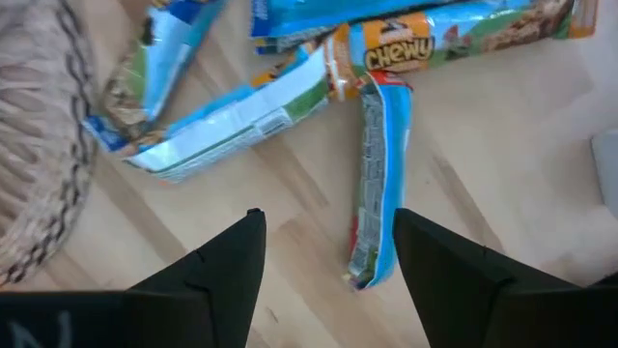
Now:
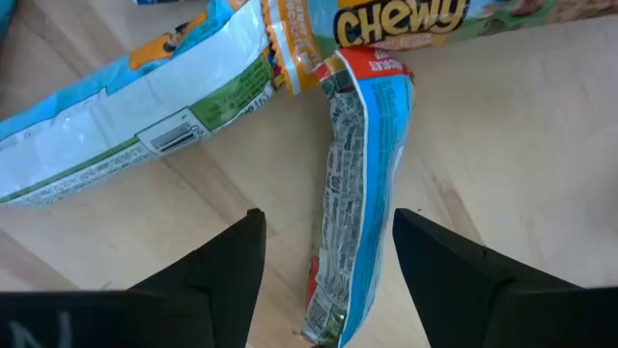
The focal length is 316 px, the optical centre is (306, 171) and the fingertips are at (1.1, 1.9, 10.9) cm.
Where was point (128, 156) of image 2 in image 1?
[247, 136]
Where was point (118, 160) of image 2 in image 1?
[240, 139]
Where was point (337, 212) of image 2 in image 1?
[370, 171]
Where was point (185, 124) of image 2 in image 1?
[280, 116]
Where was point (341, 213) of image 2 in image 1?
[373, 171]
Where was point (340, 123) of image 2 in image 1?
[369, 112]
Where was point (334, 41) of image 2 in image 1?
[364, 67]
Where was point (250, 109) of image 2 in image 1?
[316, 110]
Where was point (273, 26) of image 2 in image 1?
[330, 63]
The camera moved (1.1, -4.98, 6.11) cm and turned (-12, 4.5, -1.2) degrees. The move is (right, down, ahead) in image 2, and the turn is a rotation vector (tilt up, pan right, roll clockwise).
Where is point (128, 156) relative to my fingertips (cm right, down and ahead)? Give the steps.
Same point in image 1: (247, 136)
Lens distortion: small
Corrected for the turn = (247, 136) rotated by (12, -4.5, 1.2) degrees = (219, 63)
Parallax in y = 63 - 156 = -93 px
Pixels from centre = 63 - 171 = -108 px
Depth = (focal length * move down - pixels from centre * move ahead) / parallax = (316 * (-4.98) - (-108) * 6.11) / (-93) = (-1573.68 - (-659.88)) / (-93) = -913.8 / (-93) = 9.8 cm
Right of the camera = (x - centre x) * depth / focal length = (128 - 306) * 9.8 / 316 = -5.5 cm
Down from the camera = (y - centre y) * depth / focal length = (156 - 171) * 9.8 / 316 = -0.5 cm
From the fingertips = (right, down, depth) - fingertips = (-5.5, -0.5, 9.8) - (1.1, 1.9, 10.9) = (-6.6, -2.4, -1.1) cm
Between the fingers? no
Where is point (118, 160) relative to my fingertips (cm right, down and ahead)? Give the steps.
Same point in image 1: (240, 139)
Lens distortion: small
Corrected for the turn = (240, 139) rotated by (12, -4.5, 1.2) degrees = (211, 66)
Parallax in y = 66 - 160 = -94 px
Pixels from centre = 66 - 171 = -105 px
Depth = (focal length * move down - pixels from centre * move ahead) / parallax = (316 * (-4.98) - (-105) * 6.11) / (-94) = (-1573.68 - (-641.55)) / (-94) = -932.13 / (-94) = 9.9 cm
Right of the camera = (x - centre x) * depth / focal length = (118 - 306) * 9.9 / 316 = -5.9 cm
Down from the camera = (y - centre y) * depth / focal length = (160 - 171) * 9.9 / 316 = -0.3 cm
From the fingertips = (right, down, depth) - fingertips = (-5.9, -0.3, 9.9) - (1.1, 1.9, 10.9) = (-7.0, -2.2, -1.0) cm
Between the fingers? no
